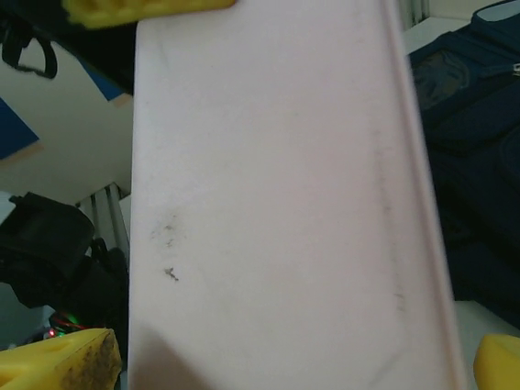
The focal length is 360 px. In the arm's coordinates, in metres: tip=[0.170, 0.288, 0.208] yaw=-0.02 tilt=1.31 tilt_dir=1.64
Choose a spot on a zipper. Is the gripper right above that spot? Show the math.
Zipper: at (518, 69)
Where the gripper would land: (296, 349)
Error right in the picture ≈ 0.179 m
Error up in the picture ≈ 0.284 m
Picture right, in the arm's axes = (cos(yaw), sin(yaw)) = (cos(-0.02), sin(-0.02)) = (1.000, -0.020)
Picture up, in the arm's axes = (-sin(yaw), cos(yaw)) = (0.020, 1.000)
Move = error right × picture right + error up × picture up = 0.179 × (1.000, -0.020) + 0.284 × (0.020, 1.000) = (0.185, 0.280) m
New position = tip + move = (0.170, 0.288) + (0.185, 0.280) = (0.355, 0.568) m
Distance to move = √(0.185² + 0.280²) = 0.336 m
Lined up (within 0.02 m)? 0.336 ≥ 0.02, so no
